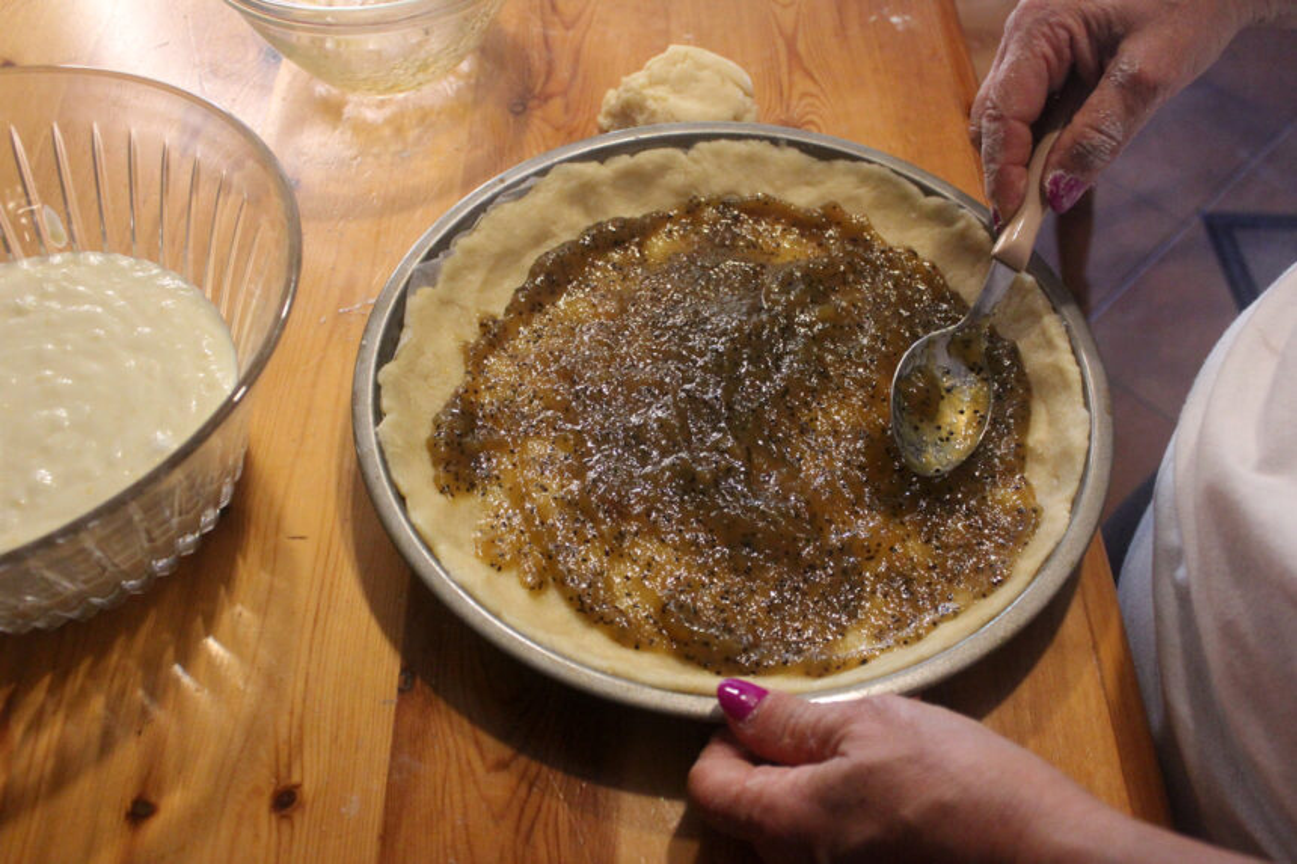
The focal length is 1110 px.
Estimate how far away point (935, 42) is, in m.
0.605
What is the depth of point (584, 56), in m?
0.599
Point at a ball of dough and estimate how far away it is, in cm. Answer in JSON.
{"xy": [680, 91], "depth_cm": 54.1}
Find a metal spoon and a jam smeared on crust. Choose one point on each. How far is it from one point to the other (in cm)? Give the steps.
Metal spoon: at (958, 352), depth ≈ 45.5 cm
Jam smeared on crust: at (732, 442), depth ≈ 43.7 cm
Gap across the image ≈ 10.1 cm
Depth gap = 45.5 − 43.7 = 1.8 cm
Distance = √(gap across the image² + depth gap²) = √(10.1² + 1.8²) = 10.3 cm
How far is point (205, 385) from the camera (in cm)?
39.1
